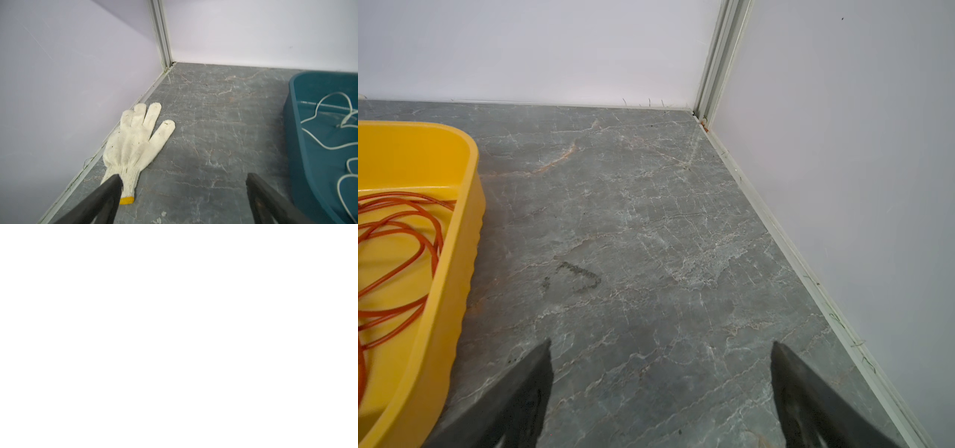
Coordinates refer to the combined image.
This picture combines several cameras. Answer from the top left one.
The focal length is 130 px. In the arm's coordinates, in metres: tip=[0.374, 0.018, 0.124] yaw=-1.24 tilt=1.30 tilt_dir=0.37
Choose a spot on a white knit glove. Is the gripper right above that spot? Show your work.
White knit glove: pixel (133, 143)
Going straight down, the gripper lands at: (191, 216)
Offset right in the image ≈ -0.109 m
Offset up in the image ≈ 0.113 m
Image right, in the arm's axes = (cos(yaw), sin(yaw)) = (cos(-1.24), sin(-1.24)) = (0.325, -0.946)
Image up, in the arm's axes = (-sin(yaw), cos(yaw)) = (0.946, 0.325)
Move = offset right × image right + offset up × image up = -0.109 × (0.325, -0.946) + 0.113 × (0.946, 0.325) = (0.071, 0.140) m
Goal = tip + move = (0.374, 0.018) + (0.071, 0.140) = (0.445, 0.158) m
Distance to move = √(0.071² + 0.140²) = 0.157 m
Lined up (within 0.02 m)? 0.157 ≥ 0.02, so no
